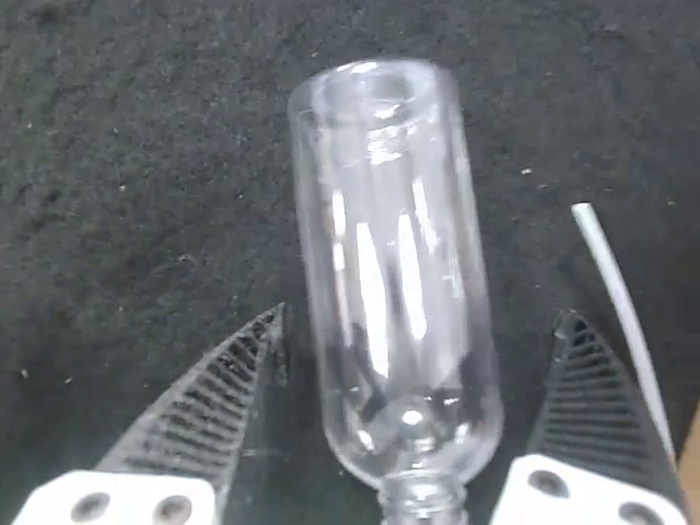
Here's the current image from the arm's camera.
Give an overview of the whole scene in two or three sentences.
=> A transparent bottle lies on a dark, speckled surface with its neck pointing toward the bottom of the photo. Two dark, ribbed gripper fingers with white mounts come in from the bottom on either side of it. A thin whitish strip or tube lies to the right, and a bit of something tan shows at the right edge.
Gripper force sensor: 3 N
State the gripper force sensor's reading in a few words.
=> 3 N
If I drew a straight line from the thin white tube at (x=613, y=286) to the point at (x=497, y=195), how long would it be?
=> 1.6 inches
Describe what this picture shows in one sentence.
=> A clear, empty bottle lies on a dark, rough-looking surface between the two ribbed fingers of a gripper.
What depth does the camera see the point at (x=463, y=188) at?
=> 5.6 inches
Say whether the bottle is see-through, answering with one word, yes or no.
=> Yes
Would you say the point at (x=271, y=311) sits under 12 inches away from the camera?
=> Yes
